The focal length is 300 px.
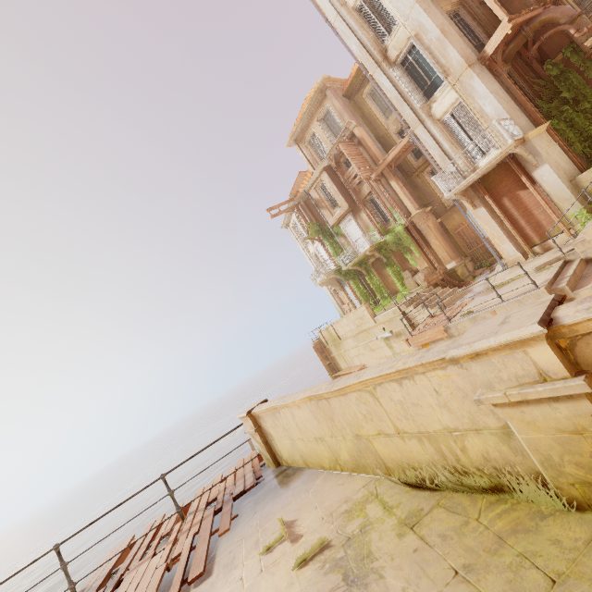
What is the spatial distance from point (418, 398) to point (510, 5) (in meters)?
18.5

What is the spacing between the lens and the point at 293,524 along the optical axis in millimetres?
3555

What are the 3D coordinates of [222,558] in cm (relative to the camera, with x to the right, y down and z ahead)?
(-94, 335, 378)

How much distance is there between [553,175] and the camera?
11.7 m

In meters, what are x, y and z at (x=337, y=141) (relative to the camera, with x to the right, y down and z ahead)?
(3.17, -11.93, 22.80)

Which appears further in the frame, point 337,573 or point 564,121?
point 564,121

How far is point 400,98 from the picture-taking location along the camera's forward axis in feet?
49.7

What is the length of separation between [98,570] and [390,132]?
26107 mm

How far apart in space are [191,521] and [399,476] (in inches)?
172

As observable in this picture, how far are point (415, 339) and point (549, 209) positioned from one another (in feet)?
24.7

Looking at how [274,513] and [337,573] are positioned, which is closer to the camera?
[337,573]

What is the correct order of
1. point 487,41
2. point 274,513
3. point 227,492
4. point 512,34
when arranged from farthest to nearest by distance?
1. point 487,41
2. point 512,34
3. point 227,492
4. point 274,513

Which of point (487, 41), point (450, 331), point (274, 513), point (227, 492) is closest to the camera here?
point (274, 513)

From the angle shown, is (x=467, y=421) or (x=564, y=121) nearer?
(x=467, y=421)

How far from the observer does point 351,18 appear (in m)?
15.6

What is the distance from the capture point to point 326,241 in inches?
1081

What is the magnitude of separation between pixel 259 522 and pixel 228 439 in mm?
65833

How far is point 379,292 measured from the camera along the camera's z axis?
2500 cm

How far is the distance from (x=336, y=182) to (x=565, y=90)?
47.9ft

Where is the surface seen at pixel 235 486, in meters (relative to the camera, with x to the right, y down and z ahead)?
(-1.24, 3.90, 6.07)

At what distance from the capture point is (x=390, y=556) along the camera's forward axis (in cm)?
235

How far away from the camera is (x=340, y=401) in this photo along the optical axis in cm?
353

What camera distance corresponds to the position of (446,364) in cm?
231
